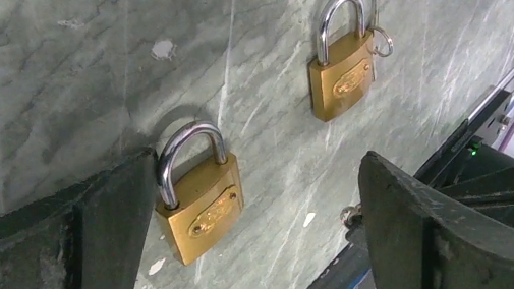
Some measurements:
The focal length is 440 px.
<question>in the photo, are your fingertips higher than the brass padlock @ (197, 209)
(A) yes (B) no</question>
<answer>(A)</answer>
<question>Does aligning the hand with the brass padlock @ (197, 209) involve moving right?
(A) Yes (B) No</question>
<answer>(B)</answer>
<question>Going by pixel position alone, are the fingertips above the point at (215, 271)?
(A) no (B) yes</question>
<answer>(B)</answer>
